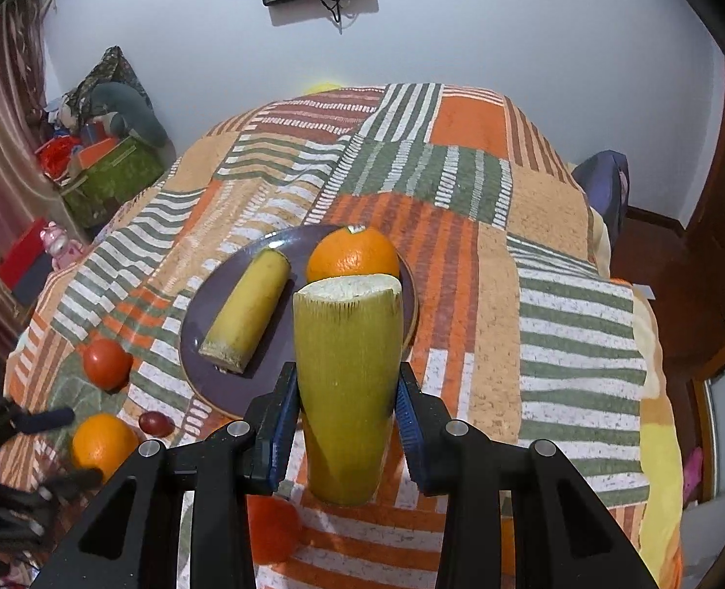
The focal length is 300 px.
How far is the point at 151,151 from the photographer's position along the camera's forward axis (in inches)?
45.39

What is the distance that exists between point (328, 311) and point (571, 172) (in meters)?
1.434

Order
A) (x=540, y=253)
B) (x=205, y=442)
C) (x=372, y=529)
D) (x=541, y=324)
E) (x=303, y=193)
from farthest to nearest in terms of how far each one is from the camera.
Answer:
(x=303, y=193) > (x=540, y=253) > (x=541, y=324) > (x=372, y=529) > (x=205, y=442)

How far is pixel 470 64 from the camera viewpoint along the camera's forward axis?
2.748ft

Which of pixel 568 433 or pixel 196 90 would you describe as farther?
pixel 196 90

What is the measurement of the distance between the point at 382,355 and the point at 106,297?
35.0 cm

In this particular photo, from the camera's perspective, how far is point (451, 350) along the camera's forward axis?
0.194 meters

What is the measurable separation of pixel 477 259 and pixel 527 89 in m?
1.138

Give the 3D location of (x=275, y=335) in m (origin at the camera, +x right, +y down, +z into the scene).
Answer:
(-0.065, 0.030, 0.218)

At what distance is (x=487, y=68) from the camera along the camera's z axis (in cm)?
83.5

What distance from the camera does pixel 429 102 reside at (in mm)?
433

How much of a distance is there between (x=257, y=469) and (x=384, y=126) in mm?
452

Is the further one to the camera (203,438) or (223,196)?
(223,196)

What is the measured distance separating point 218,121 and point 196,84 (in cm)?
22.7

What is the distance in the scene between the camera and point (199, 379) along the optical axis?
189 millimetres

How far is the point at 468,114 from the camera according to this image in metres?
0.400

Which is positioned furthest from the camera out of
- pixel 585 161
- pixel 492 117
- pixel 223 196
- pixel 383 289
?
pixel 585 161

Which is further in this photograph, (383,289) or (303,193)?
(303,193)

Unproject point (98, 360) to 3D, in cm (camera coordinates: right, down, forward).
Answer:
(-23.4, 5.8, 18.7)

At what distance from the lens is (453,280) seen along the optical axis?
9.29 inches

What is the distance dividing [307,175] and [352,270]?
7.88 inches

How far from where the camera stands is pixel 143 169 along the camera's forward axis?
3.724ft

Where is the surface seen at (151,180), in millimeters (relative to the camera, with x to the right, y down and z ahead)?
(-1094, -611, 1216)
